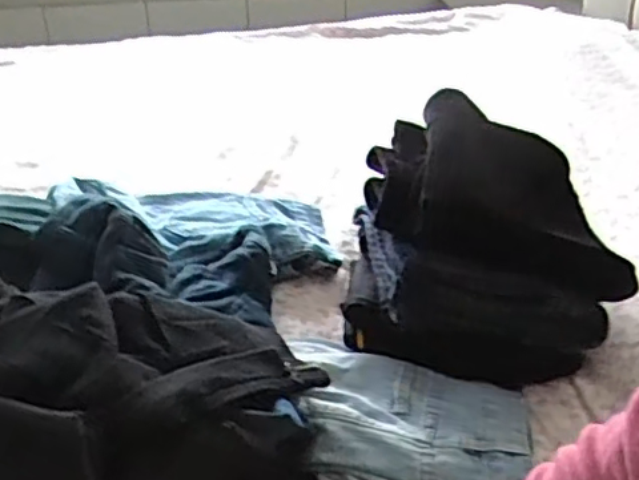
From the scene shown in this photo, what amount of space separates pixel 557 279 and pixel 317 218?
16.64 inches

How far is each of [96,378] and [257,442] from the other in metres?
0.140

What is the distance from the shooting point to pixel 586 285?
71.6cm

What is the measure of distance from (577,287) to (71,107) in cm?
146.7

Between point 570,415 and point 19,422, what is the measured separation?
1.723 feet

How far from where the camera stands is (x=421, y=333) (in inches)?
30.49

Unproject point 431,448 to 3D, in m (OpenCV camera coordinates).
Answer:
(0.097, 0.181, 0.658)

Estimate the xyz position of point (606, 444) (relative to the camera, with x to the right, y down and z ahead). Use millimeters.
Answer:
(116, 83, 307)

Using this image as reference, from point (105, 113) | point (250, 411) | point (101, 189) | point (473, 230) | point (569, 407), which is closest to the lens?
point (250, 411)

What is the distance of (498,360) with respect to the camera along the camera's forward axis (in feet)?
2.559

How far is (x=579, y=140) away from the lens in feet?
3.620

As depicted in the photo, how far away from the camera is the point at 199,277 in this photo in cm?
79.9

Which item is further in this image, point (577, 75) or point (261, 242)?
point (577, 75)

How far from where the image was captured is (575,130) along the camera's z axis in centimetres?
112.4

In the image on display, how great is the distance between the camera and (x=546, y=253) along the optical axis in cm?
70.9

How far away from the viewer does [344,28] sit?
178.4 cm

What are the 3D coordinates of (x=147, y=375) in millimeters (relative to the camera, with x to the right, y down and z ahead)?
(-138, 109, 606)

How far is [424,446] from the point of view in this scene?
2.166ft

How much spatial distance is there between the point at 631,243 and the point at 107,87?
136.0cm

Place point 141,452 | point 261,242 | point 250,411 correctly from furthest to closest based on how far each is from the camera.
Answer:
1. point 261,242
2. point 250,411
3. point 141,452

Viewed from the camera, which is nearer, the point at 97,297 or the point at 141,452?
the point at 141,452

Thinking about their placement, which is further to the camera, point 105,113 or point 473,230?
point 105,113

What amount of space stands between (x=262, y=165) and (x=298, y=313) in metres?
0.408
